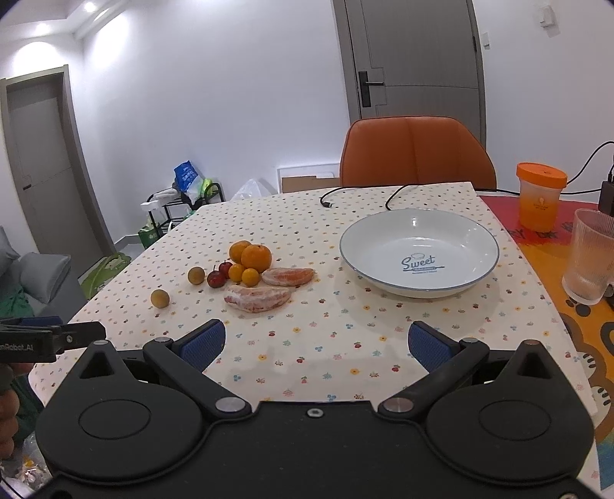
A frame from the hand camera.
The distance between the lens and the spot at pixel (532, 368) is 6.5 centimeters.
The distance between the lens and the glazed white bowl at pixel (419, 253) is 38.1 centimeters.
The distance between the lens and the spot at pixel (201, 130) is 187.5 centimeters.
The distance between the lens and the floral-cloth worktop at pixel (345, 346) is 27.0 centimeters.
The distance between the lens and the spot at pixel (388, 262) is 37.5 centimeters.
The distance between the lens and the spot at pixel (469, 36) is 120.1 centimeters.
